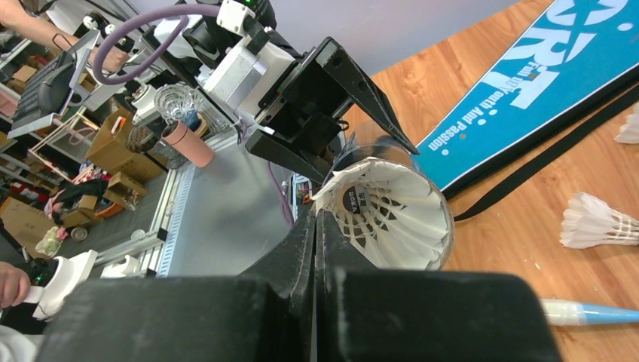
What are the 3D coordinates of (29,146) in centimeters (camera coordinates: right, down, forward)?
(-330.0, -37.3, 368.5)

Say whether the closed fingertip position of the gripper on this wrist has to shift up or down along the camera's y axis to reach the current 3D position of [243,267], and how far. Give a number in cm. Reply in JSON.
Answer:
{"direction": "down", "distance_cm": 15.1}

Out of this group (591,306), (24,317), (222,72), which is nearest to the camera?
(222,72)

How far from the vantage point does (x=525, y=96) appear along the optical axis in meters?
0.502

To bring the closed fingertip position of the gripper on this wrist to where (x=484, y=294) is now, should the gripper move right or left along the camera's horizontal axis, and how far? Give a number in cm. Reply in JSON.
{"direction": "right", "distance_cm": 2.3}

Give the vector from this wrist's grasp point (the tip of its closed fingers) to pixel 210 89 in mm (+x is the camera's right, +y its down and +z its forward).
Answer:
(-66, -79, 69)

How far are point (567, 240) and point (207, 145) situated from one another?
35.20 inches

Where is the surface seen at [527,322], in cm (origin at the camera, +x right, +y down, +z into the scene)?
(2.1, 1.4, 3.1)

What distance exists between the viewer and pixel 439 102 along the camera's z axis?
60.8 cm

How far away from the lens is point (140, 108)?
53.35 inches

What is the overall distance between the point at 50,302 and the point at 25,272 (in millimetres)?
96

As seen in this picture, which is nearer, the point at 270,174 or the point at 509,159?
the point at 509,159

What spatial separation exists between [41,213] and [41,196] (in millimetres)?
1219

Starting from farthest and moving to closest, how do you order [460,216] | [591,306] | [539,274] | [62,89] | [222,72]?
[62,89], [460,216], [539,274], [591,306], [222,72]

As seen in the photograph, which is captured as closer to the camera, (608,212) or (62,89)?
(608,212)

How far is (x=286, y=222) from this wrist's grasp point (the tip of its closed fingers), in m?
0.486

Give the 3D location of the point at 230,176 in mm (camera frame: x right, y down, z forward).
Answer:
(-219, -8, 822)

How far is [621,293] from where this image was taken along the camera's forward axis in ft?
1.087

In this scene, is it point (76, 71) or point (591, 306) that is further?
point (76, 71)

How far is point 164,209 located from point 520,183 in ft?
2.737

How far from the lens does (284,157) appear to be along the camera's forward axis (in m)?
0.287

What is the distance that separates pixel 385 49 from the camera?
766 mm

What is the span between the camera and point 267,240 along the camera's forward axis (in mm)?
629

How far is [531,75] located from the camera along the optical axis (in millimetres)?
518

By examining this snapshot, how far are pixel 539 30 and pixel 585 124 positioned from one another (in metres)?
0.219

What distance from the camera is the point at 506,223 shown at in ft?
1.400

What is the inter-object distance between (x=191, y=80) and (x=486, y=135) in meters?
0.507
